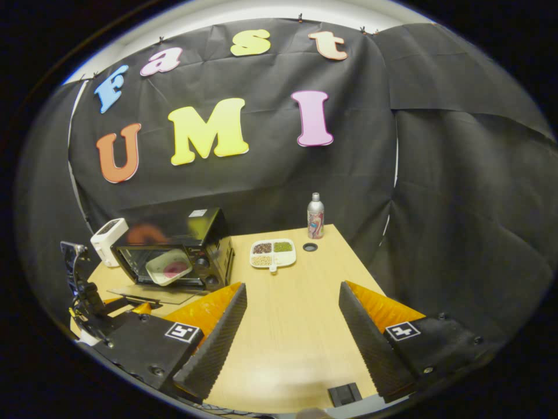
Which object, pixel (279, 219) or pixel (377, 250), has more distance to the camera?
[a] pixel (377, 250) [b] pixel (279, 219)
a
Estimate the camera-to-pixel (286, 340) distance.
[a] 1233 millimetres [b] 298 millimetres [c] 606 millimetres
b
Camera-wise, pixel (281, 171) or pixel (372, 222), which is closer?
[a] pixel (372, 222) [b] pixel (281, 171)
b
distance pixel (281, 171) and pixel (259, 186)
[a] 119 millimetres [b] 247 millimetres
a
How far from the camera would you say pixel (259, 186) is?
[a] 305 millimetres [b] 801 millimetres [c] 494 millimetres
b
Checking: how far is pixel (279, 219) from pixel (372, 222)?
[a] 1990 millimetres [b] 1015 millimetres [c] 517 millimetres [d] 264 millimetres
c
